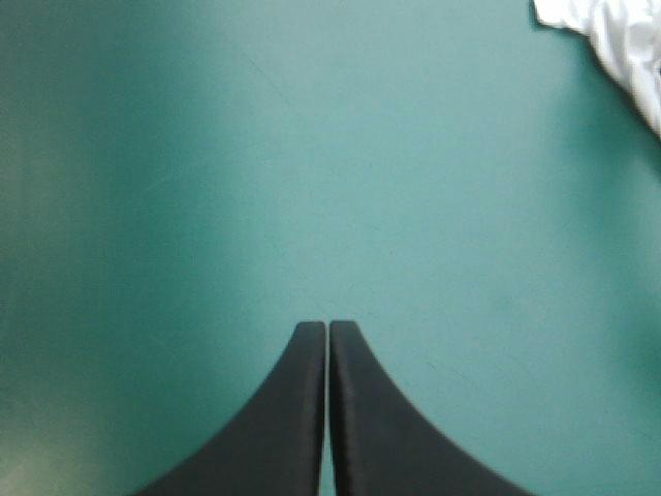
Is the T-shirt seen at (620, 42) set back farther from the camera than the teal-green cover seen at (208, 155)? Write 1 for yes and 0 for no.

1

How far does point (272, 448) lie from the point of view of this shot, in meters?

0.068m

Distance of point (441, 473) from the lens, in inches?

2.4in

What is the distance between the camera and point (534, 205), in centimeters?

46.4cm

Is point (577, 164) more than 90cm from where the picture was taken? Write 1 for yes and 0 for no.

0

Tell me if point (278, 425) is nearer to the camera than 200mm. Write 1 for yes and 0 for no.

1

